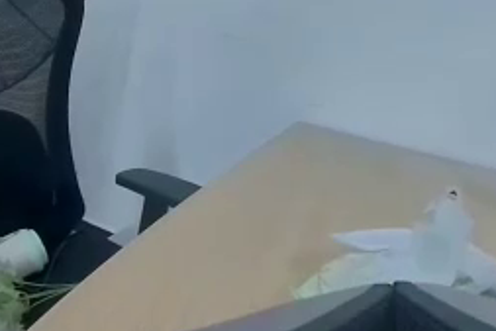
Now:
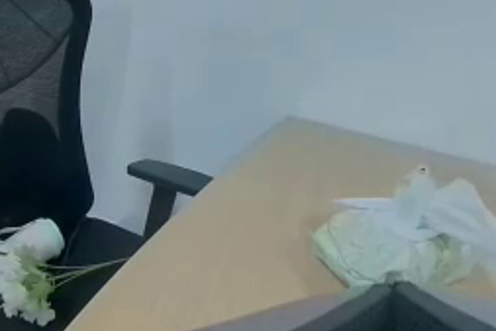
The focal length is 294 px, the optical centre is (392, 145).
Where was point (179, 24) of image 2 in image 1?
[183, 25]
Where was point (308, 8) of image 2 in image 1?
[320, 6]
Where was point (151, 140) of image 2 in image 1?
[155, 147]
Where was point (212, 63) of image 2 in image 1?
[217, 66]
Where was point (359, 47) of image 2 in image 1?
[375, 47]
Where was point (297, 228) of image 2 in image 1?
[284, 269]
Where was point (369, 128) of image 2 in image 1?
[386, 135]
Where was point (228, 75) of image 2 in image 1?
[234, 78]
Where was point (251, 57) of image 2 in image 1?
[259, 59]
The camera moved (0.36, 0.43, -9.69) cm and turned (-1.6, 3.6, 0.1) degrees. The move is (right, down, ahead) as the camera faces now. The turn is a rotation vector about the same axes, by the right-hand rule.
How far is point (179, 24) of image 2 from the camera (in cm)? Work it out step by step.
In image 1: (183, 25)
Lens distortion: too large to triangulate
Depth ≈ 86.0 cm
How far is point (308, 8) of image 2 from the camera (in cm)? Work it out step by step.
In image 1: (320, 6)
Lens distortion: too large to triangulate
Depth ≈ 93.5 cm
